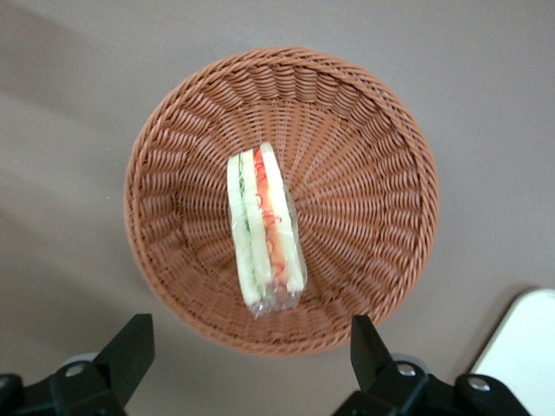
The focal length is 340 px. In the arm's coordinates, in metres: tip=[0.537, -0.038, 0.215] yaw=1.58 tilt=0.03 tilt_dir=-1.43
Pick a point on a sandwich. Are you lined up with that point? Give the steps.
Sandwich: at (264, 229)
Spot straight below the gripper: (266, 258)
Error right in the picture ≈ -0.002 m
Error up in the picture ≈ 0.020 m
Picture right, in the arm's axes = (cos(yaw), sin(yaw)) = (cos(1.58), sin(1.58)) = (-0.009, 1.000)
Picture up, in the arm's axes = (-sin(yaw), cos(yaw)) = (-1.000, -0.009)
Move = error right * picture right + error up * picture up = -0.002 * (-0.009, 1.000) + 0.020 * (-1.000, -0.009) = (-0.020, -0.002) m
Target = tip + move = (0.537, -0.038) + (-0.020, -0.002) = (0.517, -0.040) m
Length of the move = sqrt((-0.020)^2 + (-0.002)^2) = 0.02010 m
Lined up (within 0.02 m)? 0.02010 >= 0.02, so no
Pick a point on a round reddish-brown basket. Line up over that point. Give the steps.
Round reddish-brown basket: at (364, 199)
Spot straight below the gripper: (266, 258)
Error right in the picture ≈ 0.097 m
Error up in the picture ≈ 0.033 m
Picture right, in the arm's axes = (cos(yaw), sin(yaw)) = (cos(1.58), sin(1.58)) = (-0.009, 1.000)
Picture up, in the arm's axes = (-sin(yaw), cos(yaw)) = (-1.000, -0.009)
Move = error right * picture right + error up * picture up = 0.097 * (-0.009, 1.000) + 0.033 * (-1.000, -0.009) = (-0.034, 0.097) m
Target = tip + move = (0.537, -0.038) + (-0.034, 0.097) = (0.503, 0.059) m
Length of the move = sqrt((-0.034)^2 + 0.097^2) = 0.103 m
Already lined up (within 0.02 m)? 0.103 >= 0.02, so no
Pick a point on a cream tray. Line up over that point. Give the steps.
Cream tray: at (525, 347)
Spot straight below the gripper: (266, 258)
Error right in the picture ≈ 0.296 m
Error up in the picture ≈ -0.146 m
Picture right, in the arm's axes = (cos(yaw), sin(yaw)) = (cos(1.58), sin(1.58)) = (-0.009, 1.000)
Picture up, in the arm's axes = (-sin(yaw), cos(yaw)) = (-1.000, -0.009)
Move = error right * picture right + error up * picture up = 0.296 * (-0.009, 1.000) + (-0.146) * (-1.000, -0.009) = (0.143, 0.297) m
Target = tip + move = (0.537, -0.038) + (0.143, 0.297) = (0.680, 0.259) m
Length of the move = sqrt(0.143^2 + 0.297^2) = 0.330 m
Already lined up (within 0.02 m)? 0.330 >= 0.02, so no
